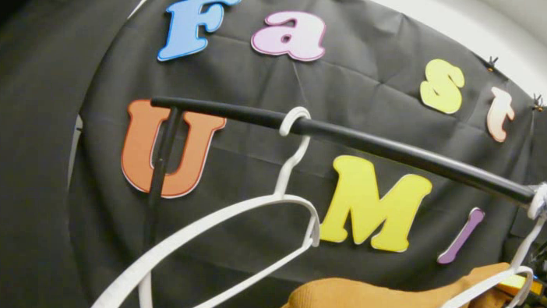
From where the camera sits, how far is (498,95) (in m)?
0.643

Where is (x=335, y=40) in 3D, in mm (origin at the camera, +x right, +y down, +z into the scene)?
(166, -399, 667)

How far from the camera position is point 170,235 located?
64.4 centimetres

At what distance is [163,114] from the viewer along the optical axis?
25.11 inches

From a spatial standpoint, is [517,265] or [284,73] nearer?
[517,265]

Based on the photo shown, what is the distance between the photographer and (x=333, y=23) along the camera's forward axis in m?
0.669

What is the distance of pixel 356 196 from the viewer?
0.641 m

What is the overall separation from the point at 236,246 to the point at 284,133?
0.543 meters

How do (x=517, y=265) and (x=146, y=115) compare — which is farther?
(x=146, y=115)

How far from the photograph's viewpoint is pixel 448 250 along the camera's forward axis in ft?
2.056

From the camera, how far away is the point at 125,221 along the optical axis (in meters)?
0.651

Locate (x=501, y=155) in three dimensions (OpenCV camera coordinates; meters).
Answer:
(0.815, -0.046, 0.629)

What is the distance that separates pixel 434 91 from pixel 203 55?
0.710m

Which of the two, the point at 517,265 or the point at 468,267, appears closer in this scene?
the point at 517,265

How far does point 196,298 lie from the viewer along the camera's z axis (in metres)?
0.647

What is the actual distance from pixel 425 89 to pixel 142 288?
0.845m

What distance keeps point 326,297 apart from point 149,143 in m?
0.669
